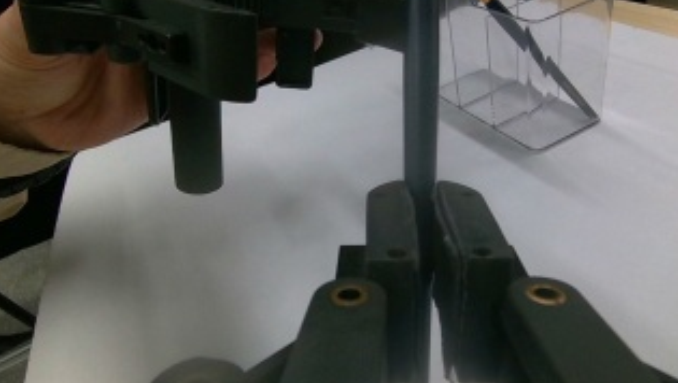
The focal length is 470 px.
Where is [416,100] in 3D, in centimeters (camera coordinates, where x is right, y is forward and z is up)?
(1.5, 8.6, 1.7)

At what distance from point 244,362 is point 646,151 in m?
0.252

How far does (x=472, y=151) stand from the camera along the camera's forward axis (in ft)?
1.007

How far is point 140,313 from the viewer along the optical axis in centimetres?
27.1

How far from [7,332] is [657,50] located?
180.6 centimetres

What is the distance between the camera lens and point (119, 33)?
0.435ft

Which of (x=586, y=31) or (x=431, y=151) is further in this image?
(x=586, y=31)

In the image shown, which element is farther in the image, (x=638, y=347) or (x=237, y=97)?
(x=638, y=347)

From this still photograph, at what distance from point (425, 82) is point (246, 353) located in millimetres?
181

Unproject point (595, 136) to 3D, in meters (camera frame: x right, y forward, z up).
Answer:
(0.163, 0.284, 0.035)

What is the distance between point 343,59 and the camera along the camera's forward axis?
0.495 meters

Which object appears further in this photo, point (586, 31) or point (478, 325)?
point (586, 31)

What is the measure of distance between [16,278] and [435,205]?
179.7cm

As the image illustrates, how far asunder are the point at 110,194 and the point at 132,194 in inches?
0.92

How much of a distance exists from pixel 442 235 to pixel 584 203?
197 millimetres

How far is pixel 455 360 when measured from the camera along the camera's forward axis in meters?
0.078

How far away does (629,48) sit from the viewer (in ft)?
1.176

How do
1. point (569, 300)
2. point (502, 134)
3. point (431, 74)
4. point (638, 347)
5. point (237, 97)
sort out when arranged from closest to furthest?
point (569, 300), point (431, 74), point (237, 97), point (638, 347), point (502, 134)

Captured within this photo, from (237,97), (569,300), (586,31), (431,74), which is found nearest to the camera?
(569,300)

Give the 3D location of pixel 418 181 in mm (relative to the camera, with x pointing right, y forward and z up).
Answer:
(15, 88, 2)

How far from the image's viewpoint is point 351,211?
0.290 metres

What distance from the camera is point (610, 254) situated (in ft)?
0.695

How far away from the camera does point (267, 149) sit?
1.249 ft
